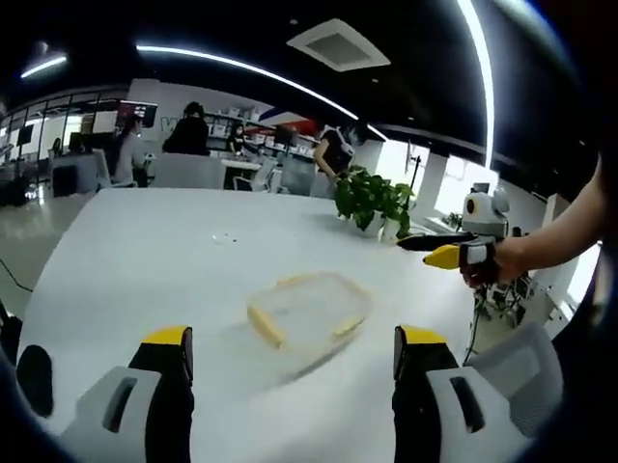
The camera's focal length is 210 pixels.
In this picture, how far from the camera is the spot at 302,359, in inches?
9.3

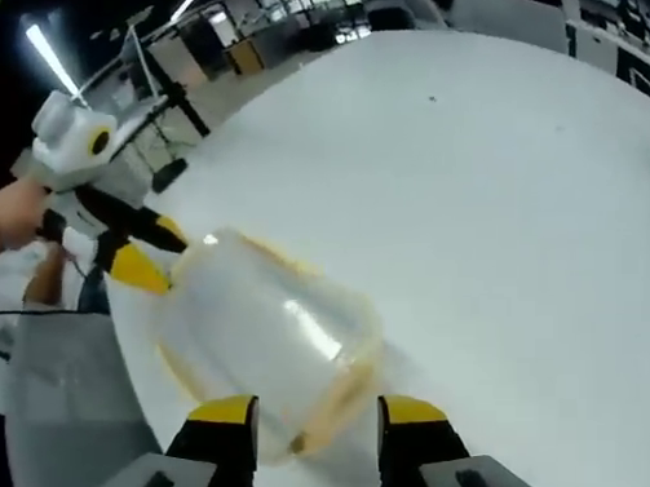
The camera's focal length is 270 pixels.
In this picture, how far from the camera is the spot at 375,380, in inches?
7.1

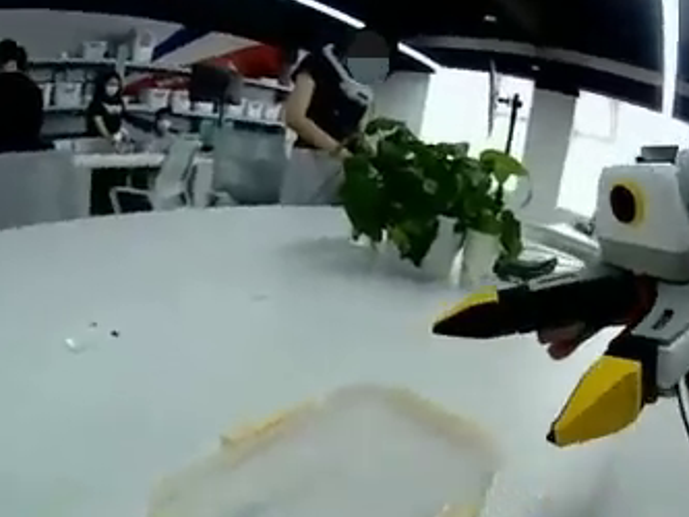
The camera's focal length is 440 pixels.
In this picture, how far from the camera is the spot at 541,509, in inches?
10.4

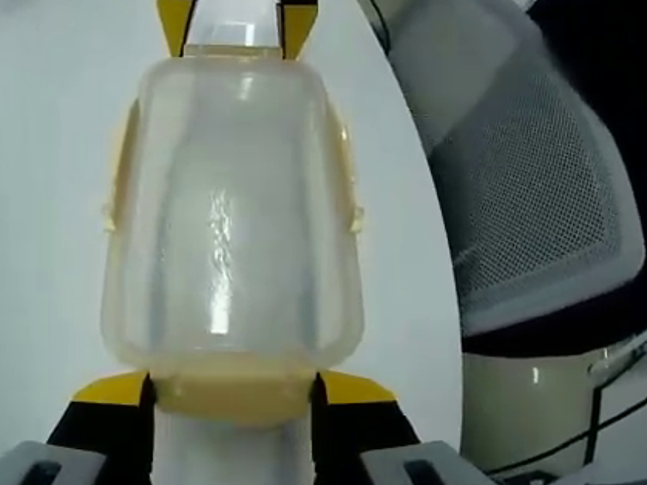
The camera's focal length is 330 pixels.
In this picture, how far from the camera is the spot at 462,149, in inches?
13.1

